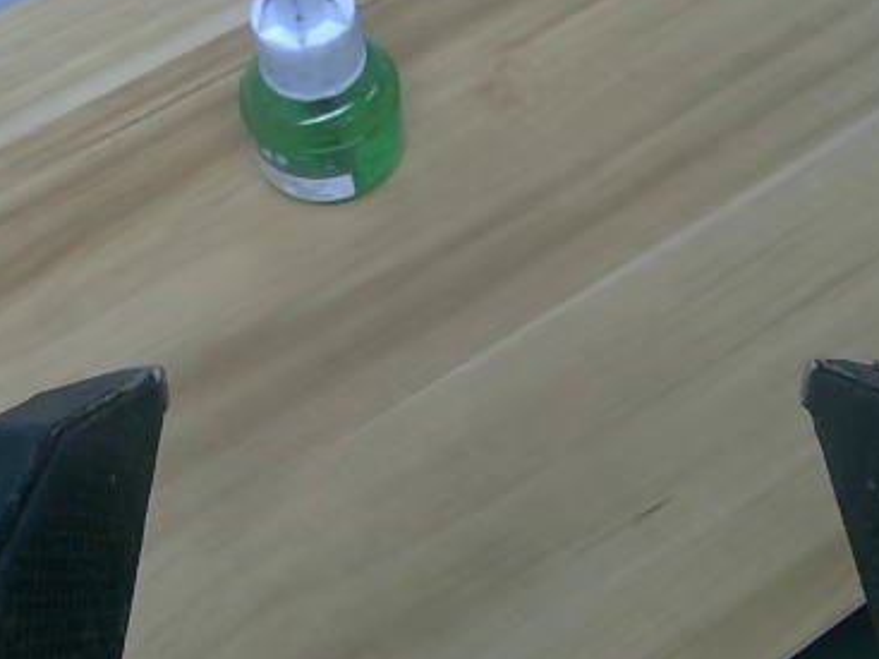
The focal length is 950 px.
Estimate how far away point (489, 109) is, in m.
0.30
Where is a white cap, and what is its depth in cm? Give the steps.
Position in the image: (307, 34)
Edge pixels: (253, 18), (352, 0)
Size in pixels = √((352 − 253)² + (18 − 0)²) = 101 px
True size ≈ 2.6 cm
Distance from the camera = focal length × true size ÷ size in pixels = 950 × 2.6 ÷ 101 = 24.5 cm
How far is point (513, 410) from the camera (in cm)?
25.8
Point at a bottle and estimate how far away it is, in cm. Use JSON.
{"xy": [319, 87], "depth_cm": 25.4}
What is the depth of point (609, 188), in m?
0.29
